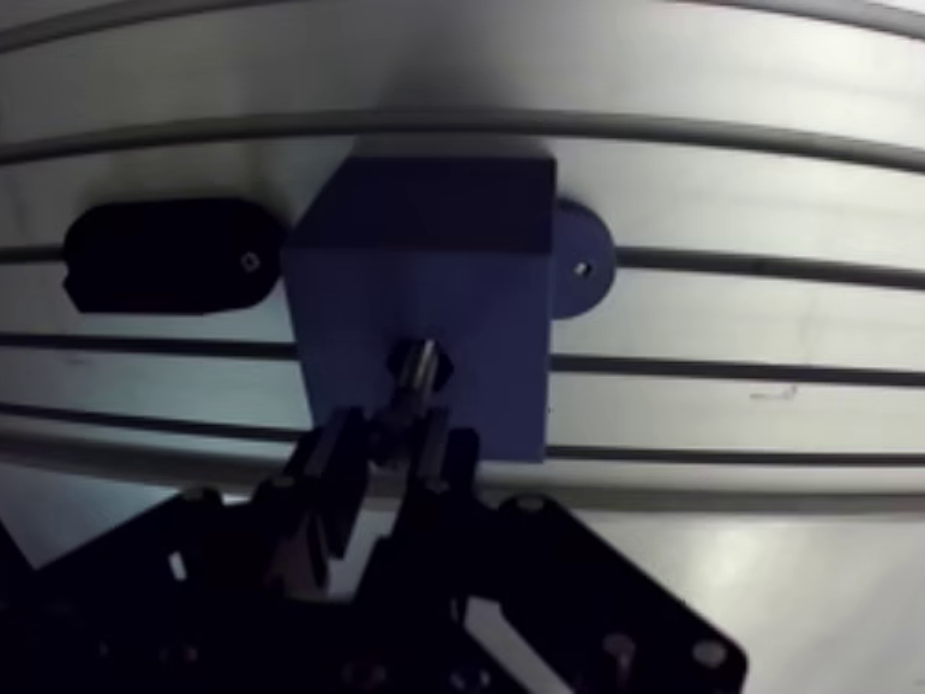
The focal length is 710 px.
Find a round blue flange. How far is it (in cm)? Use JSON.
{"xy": [586, 261], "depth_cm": 24.7}
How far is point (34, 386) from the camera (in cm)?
31.8
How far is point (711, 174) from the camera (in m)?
0.234
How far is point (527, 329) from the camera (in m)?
0.193
